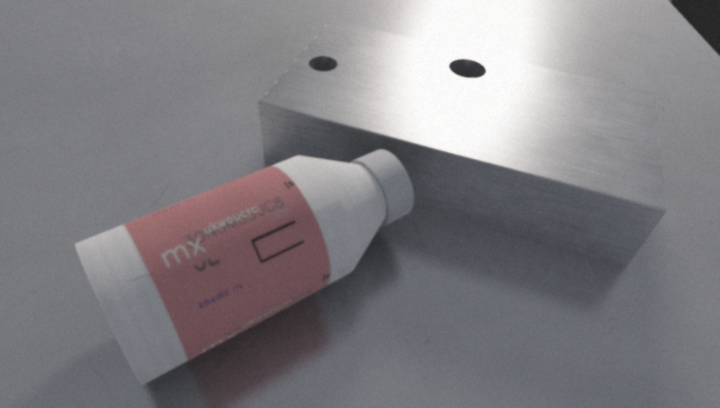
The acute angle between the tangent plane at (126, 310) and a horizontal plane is 39°.
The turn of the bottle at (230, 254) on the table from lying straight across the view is 35°.
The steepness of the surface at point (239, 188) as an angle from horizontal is 17°.
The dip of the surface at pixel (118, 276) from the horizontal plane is 17°.
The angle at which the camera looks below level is 46°.
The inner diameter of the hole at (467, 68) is 20 mm.
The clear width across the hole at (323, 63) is 15 mm.
